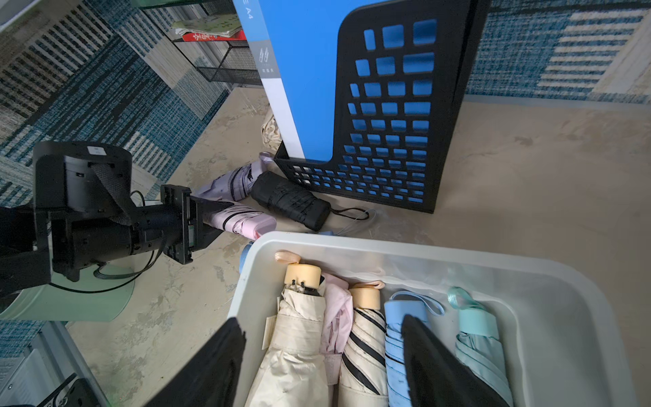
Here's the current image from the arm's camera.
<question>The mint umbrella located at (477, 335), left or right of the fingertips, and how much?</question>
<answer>158 millimeters to the right.</answer>
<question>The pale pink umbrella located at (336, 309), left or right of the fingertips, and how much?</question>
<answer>16 millimeters to the right.</answer>
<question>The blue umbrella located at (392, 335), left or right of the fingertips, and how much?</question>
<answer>80 millimeters to the right.</answer>
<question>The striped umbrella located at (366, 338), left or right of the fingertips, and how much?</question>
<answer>51 millimeters to the right.</answer>
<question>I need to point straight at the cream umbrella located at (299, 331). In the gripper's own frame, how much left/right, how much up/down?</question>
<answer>25 millimeters to the left / 132 millimeters down.</answer>
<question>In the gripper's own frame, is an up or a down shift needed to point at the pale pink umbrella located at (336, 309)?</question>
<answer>Down.</answer>
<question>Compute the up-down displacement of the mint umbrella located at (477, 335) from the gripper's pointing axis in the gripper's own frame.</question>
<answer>130 millimeters down.</answer>
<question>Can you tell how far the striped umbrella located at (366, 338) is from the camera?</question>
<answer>269 millimeters.</answer>
